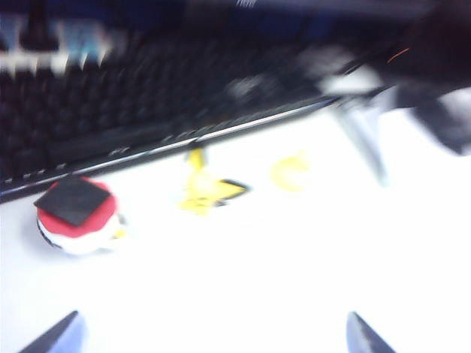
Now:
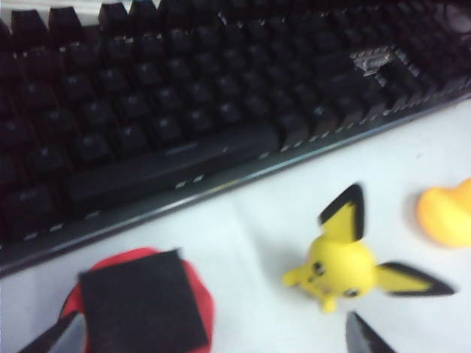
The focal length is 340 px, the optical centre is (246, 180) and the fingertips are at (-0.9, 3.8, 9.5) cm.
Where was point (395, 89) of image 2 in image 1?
[259, 100]
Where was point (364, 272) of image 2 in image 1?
[208, 184]
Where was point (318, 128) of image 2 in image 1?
[199, 123]
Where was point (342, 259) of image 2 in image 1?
[196, 180]
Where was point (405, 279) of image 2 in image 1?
[233, 188]
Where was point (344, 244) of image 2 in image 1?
[197, 172]
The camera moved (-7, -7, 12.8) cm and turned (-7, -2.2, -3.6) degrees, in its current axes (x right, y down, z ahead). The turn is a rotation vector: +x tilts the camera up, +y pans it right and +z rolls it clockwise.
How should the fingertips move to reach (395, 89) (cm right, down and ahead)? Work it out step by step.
Match in image 1: (259, 100)
Lens distortion: small
With the camera's turn undone = (259, 100) rotated by (7, 2.2, 3.6) degrees = (279, 56)
Disparity in x = 279 − 395 = -116 px
Pixels from centre = 279 − 246 = 33 px
Depth = (focal length × move right − pixels from centre × move ahead) / disparity = (340 × (-7) − 33 × 12.8) / (-116) = (-2380 − 422.4) / (-116) = -2802.4 / (-116) = 24.2 cm
Right of the camera = (x − centre x) × depth / focal length = (395 − 246) × 24.2 / 340 = 10.6 cm
Down from the camera = (y − centre y) × depth / focal length = (89 − 180) × 24.2 / 340 = -6.5 cm
From the fingertips = (right, down, depth) − fingertips = (10.6, -6.5, 24.2) − (-0.9, 3.8, 9.5) = (11.5, -10.3, 14.7) cm
Is that point where the fingertips would close? no
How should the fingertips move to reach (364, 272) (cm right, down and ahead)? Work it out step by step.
Match in image 1: (208, 184)
Lens distortion: small
With the camera's turn undone = (208, 184) rotated by (7, 2.2, 3.6) degrees = (222, 140)
Disparity in x = 222 − 364 = -142 px
Pixels from centre = 222 − 246 = -24 px
Depth = (focal length × move right − pixels from centre × move ahead) / disparity = (340 × (-7) − (-24) × 12.8) / (-142) = (-2380 − (-307.2)) / (-142) = -2072.8 / (-142) = 14.6 cm
Right of the camera = (x − centre x) × depth / focal length = (364 − 246) × 14.6 / 340 = 5.1 cm
Down from the camera = (y − centre y) × depth / focal length = (272 − 180) × 14.6 / 340 = 4.0 cm
From the fingertips = (right, down, depth) − fingertips = (5.1, 4.0, 14.6) − (-0.9, 3.8, 9.5) = (6.0, 0.2, 5.1) cm
Is that point where the fingertips would close? no
